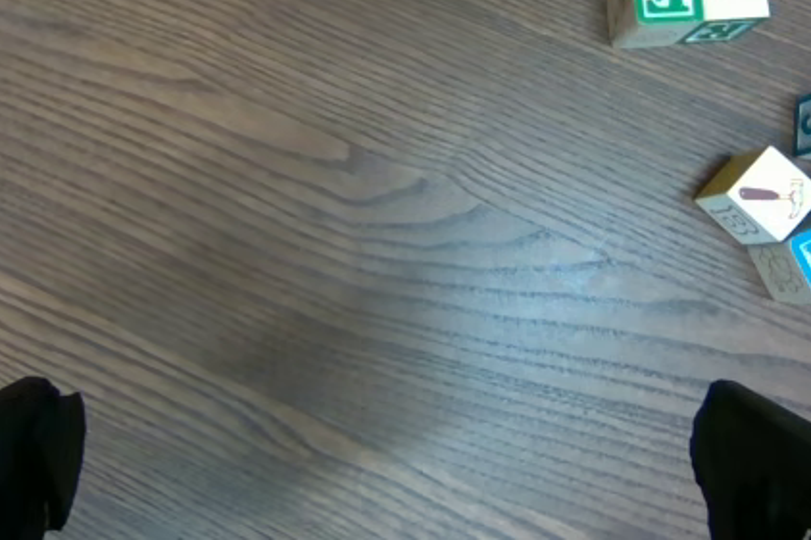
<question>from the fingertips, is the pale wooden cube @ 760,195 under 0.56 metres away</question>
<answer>Yep</answer>
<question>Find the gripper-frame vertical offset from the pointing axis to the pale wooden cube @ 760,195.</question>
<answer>Down by 0.044 metres</answer>
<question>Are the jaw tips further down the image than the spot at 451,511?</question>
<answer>Nope</answer>
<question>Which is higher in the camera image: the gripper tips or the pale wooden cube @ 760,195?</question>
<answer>The pale wooden cube @ 760,195</answer>
